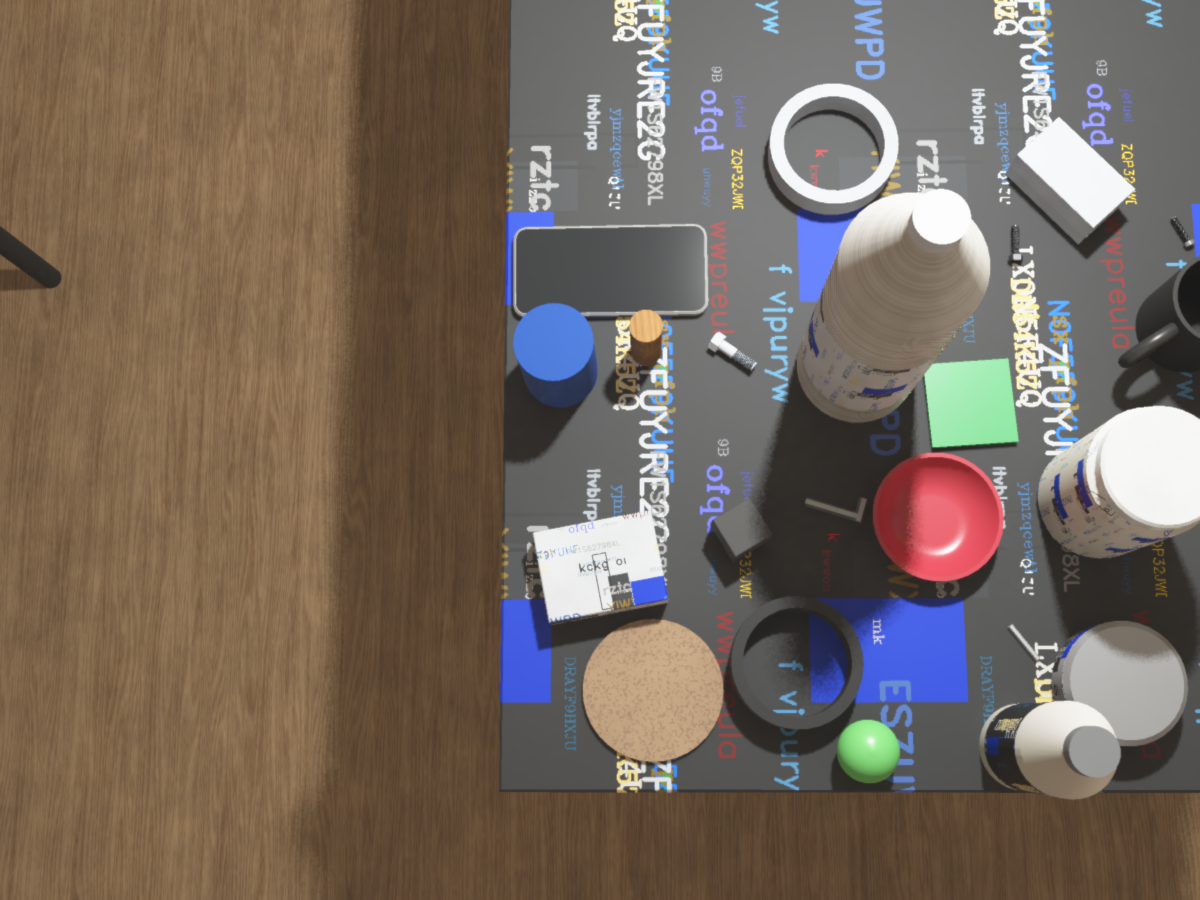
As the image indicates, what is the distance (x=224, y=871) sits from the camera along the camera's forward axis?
5.578ft

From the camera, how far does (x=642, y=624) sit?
100.8cm

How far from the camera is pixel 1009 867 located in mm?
1670

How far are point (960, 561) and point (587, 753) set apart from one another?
29.9cm

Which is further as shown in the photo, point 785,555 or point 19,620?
point 19,620

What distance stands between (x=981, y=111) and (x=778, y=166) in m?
0.169

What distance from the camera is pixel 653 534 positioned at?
3.271 ft

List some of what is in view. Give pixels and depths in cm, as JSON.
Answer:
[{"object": "bolt", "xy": [730, 351], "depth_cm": 103.9}, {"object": "cylinder", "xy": [556, 354], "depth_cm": 96.8}]

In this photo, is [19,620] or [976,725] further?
[19,620]

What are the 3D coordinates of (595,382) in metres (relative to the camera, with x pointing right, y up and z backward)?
(-0.003, 0.050, -1.047)

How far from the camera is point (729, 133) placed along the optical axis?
3.551 ft

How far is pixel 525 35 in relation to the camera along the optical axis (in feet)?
3.622

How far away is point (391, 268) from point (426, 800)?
2.235 ft

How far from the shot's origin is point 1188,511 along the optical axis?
34.40 inches

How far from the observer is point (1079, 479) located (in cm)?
91.6

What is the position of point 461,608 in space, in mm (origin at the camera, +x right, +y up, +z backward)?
(-173, -198, -1752)

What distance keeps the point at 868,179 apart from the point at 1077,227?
0.518 feet

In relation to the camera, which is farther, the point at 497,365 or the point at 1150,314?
the point at 497,365
